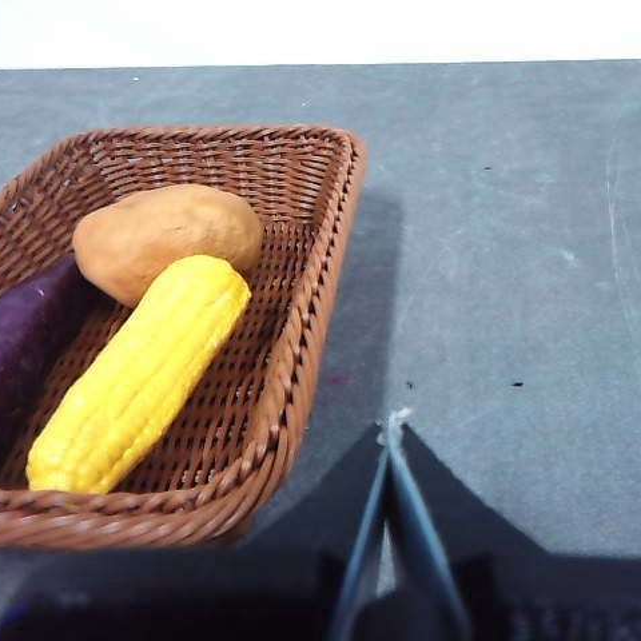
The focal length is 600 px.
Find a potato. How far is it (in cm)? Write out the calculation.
Pixel: (167, 237)
Opposite edges: (77, 266), (253, 211)
Size in pixels = sqrt((253 - 77)^2 + (266 - 211)^2) = 184 px
Physical size: about 8.8 cm
Depth = focal length * physical size / size in pixels = 600 * 8.8 / 184 = 28.7 cm
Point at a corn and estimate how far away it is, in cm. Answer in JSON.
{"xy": [142, 373], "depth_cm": 23.2}
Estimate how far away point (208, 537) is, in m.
0.167
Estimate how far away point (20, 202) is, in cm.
33.1
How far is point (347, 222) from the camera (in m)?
0.309
